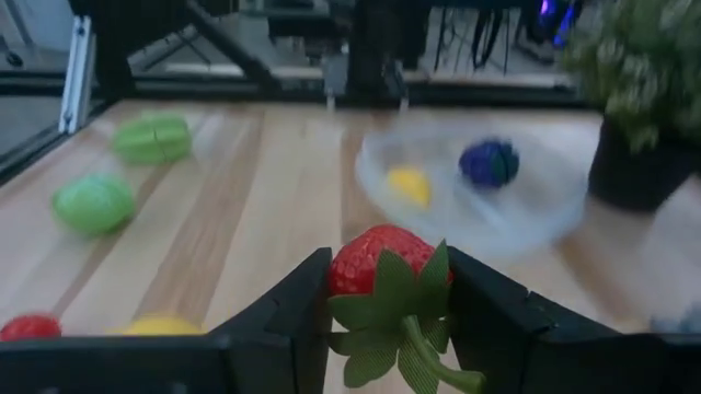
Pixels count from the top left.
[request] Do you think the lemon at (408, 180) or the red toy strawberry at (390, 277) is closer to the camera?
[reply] the red toy strawberry
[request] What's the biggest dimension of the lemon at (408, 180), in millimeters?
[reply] roughly 37 mm
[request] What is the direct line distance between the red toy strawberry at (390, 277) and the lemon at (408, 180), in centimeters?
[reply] roughly 20.6 cm
